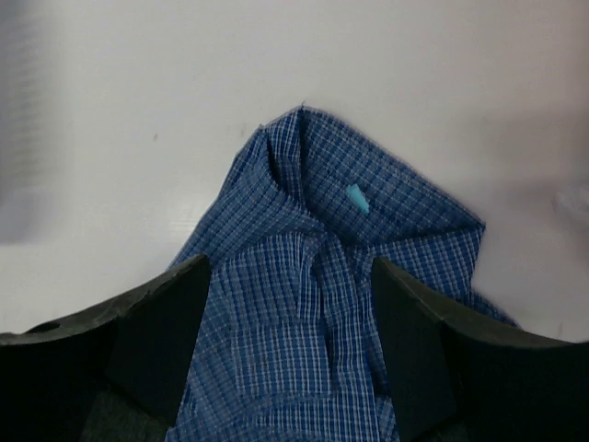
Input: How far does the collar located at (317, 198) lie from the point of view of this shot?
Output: ~27.3 centimetres
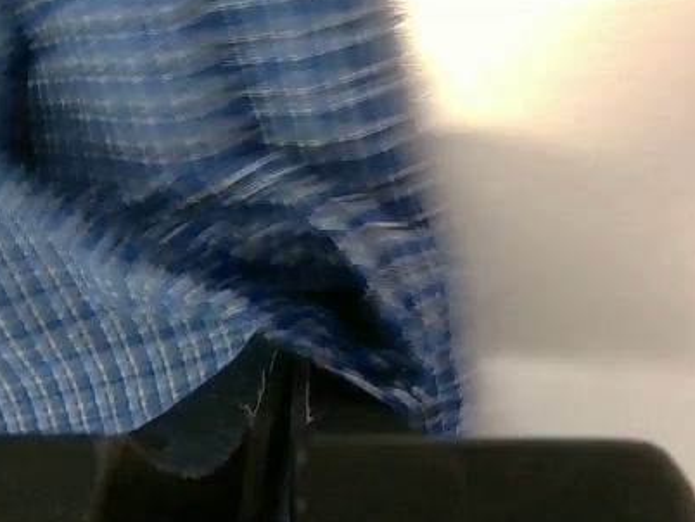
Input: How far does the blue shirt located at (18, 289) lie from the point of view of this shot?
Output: ~15.2 centimetres
